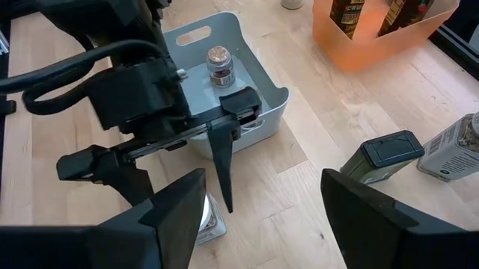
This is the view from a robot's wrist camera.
* **the grey bin near (258, 72) distance (gripper tips):** 279 mm
